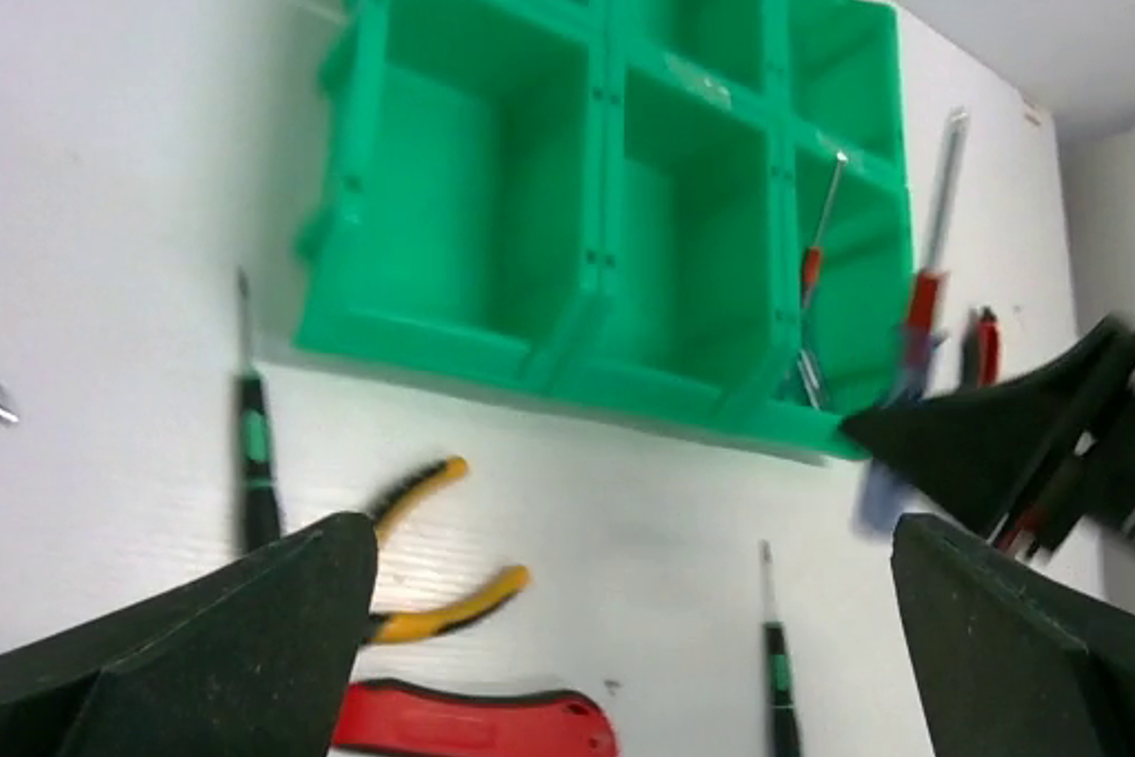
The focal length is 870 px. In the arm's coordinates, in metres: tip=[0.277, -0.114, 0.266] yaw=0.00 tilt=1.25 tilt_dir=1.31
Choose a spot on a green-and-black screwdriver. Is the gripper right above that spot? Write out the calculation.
Green-and-black screwdriver: at (263, 525)
Spot straight below the gripper: (262, 617)
Gap right in the picture ≈ -0.006 m
Gap up in the picture ≈ 0.037 m
Picture right, in the arm's axes = (cos(yaw), sin(yaw)) = (cos(0.00), sin(0.00)) = (1.000, 0.000)
Picture up, in the arm's axes = (-sin(yaw), cos(yaw)) = (0.000, 1.000)
Move = gap right * picture right + gap up * picture up = -0.006 * (1.000, 0.000) + 0.037 * (0.000, 1.000) = (-0.006, 0.037) m
Goal = tip + move = (0.277, -0.114) + (-0.006, 0.037) = (0.271, -0.077) m
Distance to move = sqrt((-0.006)^2 + 0.037^2) = 0.037 m
Lined up (within 0.02 m)? 0.037 >= 0.02, so no
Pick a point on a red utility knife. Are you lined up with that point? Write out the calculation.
Red utility knife: at (554, 733)
Spot straight below the gripper: (262, 617)
Gap right in the picture ≈ 0.130 m
Gap up in the picture ≈ -0.049 m
Picture right, in the arm's axes = (cos(yaw), sin(yaw)) = (cos(0.00), sin(0.00)) = (1.000, 0.000)
Picture up, in the arm's axes = (-sin(yaw), cos(yaw)) = (0.000, 1.000)
Move = gap right * picture right + gap up * picture up = 0.130 * (1.000, 0.000) + (-0.049) * (0.000, 1.000) = (0.130, -0.049) m
Goal = tip + move = (0.277, -0.114) + (0.130, -0.049) = (0.407, -0.163) m
Distance to move = sqrt(0.130^2 + (-0.049)^2) = 0.139 m
Lined up (within 0.02 m)? 0.139 >= 0.02, so no
